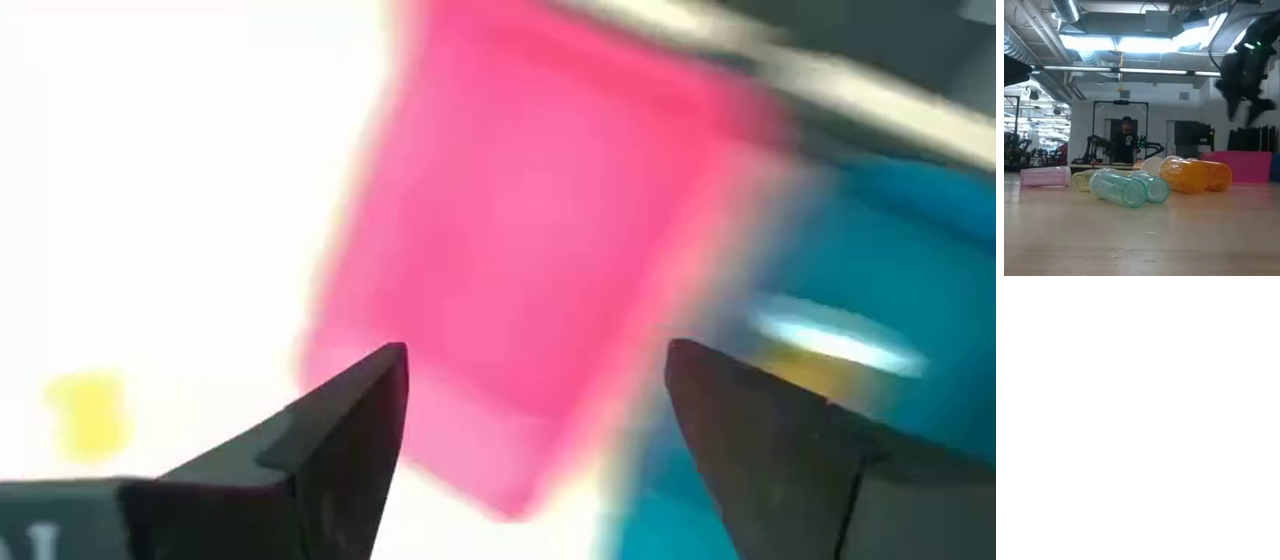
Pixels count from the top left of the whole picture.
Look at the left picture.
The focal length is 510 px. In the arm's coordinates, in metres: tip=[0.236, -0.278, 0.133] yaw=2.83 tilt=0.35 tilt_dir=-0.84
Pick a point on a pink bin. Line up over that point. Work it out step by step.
Pink bin: pixel (537, 420)
Going straight down, the gripper lands at: (605, 269)
Offset right in the image ≈ -0.032 m
Offset up in the image ≈ -0.082 m
Image right, in the arm's axes = (cos(yaw), sin(yaw)) = (cos(2.83), sin(2.83)) = (-0.952, 0.307)
Image up, in the arm's axes = (-sin(yaw), cos(yaw)) = (-0.307, -0.952)
Move = offset right * image right + offset up * image up = -0.032 * (-0.952, 0.307) + (-0.082) * (-0.307, -0.952) = (0.056, 0.068) m
Goal = tip + move = (0.236, -0.278) + (0.056, 0.068) = (0.292, -0.210) m
Distance to move = sqrt(0.056^2 + 0.068^2) = 0.088 m
Lined up before the move (within 0.02 m)? 0.088 >= 0.02, so no
